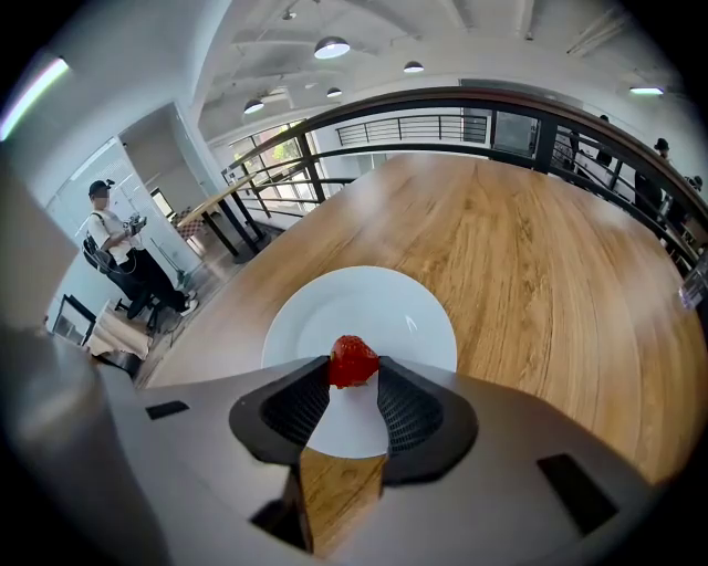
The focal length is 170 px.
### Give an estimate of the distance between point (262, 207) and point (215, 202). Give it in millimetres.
1060 mm

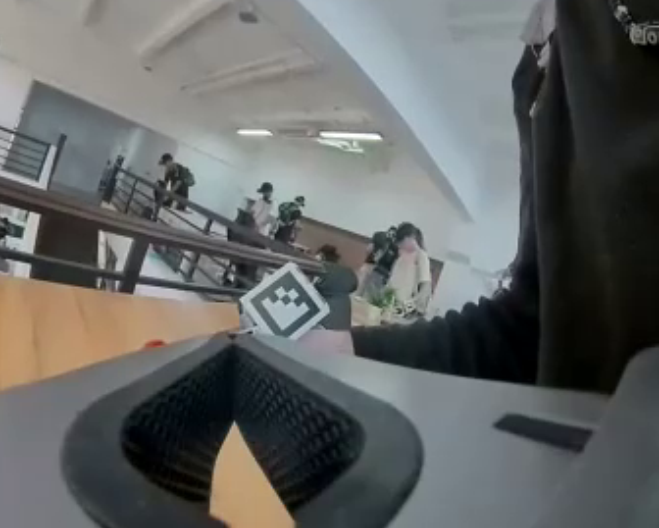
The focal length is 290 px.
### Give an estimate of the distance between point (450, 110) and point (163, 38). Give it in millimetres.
4093 mm

